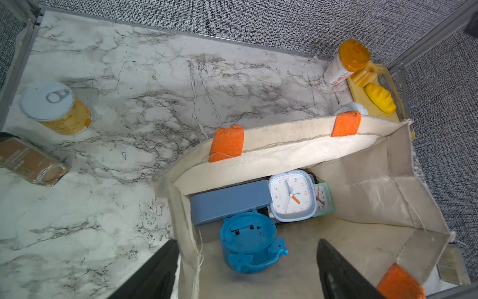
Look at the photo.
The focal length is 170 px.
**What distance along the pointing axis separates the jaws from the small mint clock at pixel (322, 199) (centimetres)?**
About 22 cm.

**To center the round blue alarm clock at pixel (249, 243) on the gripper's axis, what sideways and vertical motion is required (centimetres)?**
Right by 1 cm / down by 17 cm.

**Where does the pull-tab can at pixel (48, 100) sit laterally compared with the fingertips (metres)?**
Left by 0.34 m.

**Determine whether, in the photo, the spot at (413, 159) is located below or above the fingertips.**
Above.

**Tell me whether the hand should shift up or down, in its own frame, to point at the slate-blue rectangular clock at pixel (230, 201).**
Down.

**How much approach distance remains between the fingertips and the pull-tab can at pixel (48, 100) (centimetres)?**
About 24 cm.

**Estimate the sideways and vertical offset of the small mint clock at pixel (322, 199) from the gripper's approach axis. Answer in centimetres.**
Right by 17 cm / down by 16 cm.

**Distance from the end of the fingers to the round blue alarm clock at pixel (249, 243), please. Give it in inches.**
About 8 in.

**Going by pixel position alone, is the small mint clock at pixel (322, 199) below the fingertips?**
No.

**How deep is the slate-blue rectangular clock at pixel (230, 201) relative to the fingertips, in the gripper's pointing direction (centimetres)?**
About 16 cm.

